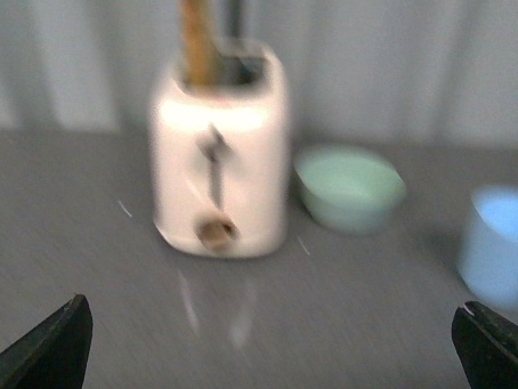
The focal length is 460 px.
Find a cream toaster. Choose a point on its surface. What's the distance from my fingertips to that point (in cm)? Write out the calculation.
Where the fingertips would meet: pixel (267, 314), depth ≈ 10.2 cm
Cream toaster: pixel (219, 138), depth ≈ 37.5 cm
Forward = object depth − fingertip depth = 37.5 − 10.2 = 27.3 cm
Right of the fingertips ≈ -1.5 cm
Down from the fingertips ≈ -8.7 cm
Total distance = √(forward² + right² + down²) = √(27.3² + (-1.5)² + (-8.7)²) = 28.7 cm
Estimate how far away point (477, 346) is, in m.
0.09
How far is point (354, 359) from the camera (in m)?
0.37
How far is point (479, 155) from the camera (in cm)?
67.6
